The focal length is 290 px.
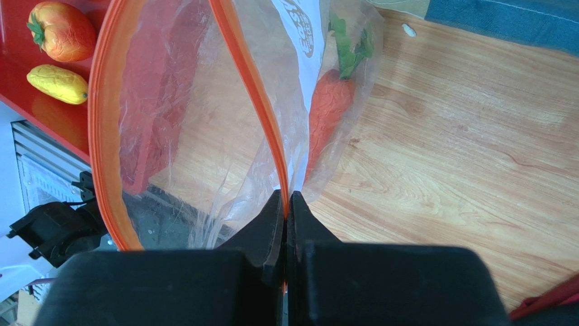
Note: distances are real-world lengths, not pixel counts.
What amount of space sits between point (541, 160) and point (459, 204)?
0.267 feet

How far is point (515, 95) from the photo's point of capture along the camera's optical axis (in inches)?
10.23

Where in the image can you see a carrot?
(329,102)

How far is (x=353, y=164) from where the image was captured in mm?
342

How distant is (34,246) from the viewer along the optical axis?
1.338 ft

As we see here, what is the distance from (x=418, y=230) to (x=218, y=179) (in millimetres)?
276

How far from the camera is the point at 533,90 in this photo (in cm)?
25.4

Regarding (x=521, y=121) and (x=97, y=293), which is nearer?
(x=97, y=293)

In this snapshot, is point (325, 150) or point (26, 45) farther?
point (26, 45)

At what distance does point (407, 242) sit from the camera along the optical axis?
1.137 ft

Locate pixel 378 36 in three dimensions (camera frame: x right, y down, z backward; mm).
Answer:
(92, -124, -287)

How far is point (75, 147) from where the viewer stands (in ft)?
1.35

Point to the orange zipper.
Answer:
(251, 88)

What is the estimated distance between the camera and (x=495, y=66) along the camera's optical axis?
259mm

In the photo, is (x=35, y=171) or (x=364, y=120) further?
(x=35, y=171)

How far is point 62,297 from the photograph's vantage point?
31 millimetres

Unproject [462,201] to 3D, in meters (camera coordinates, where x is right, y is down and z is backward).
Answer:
(0.188, 0.042, -0.308)

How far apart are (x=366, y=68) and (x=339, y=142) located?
0.09 metres

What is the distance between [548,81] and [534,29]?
0.09 m
